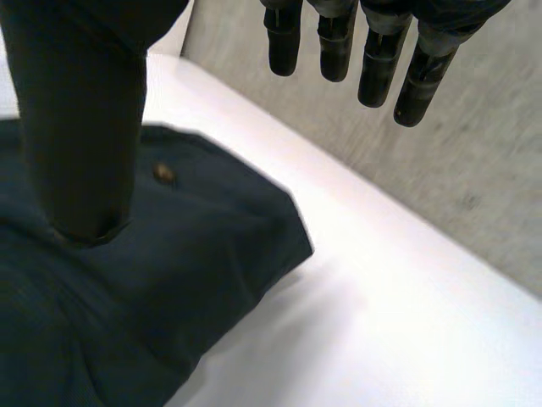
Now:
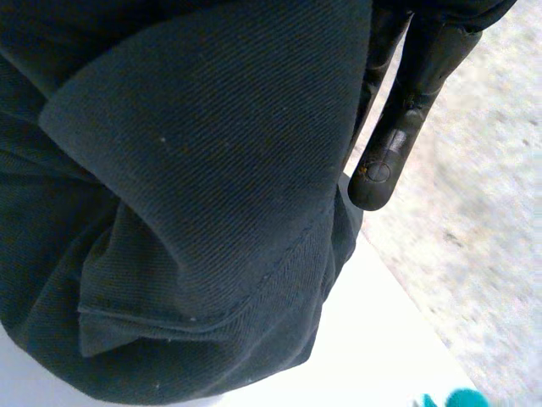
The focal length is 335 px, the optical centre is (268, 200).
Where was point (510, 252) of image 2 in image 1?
out of view
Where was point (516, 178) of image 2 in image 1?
out of view
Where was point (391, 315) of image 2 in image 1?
out of view
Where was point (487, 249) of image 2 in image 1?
out of view
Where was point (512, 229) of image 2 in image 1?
out of view
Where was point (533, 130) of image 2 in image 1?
out of view
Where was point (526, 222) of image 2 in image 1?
out of view
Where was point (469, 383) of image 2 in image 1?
out of view
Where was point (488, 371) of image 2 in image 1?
out of view
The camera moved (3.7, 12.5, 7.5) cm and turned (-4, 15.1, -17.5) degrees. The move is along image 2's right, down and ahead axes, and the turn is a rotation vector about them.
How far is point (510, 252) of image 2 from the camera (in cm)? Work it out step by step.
Match in image 1: out of view, so can't triangulate
Depth by eye: about 47.4 cm
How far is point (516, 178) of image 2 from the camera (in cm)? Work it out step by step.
Match in image 1: out of view, so can't triangulate
Depth by eye: about 46.5 cm
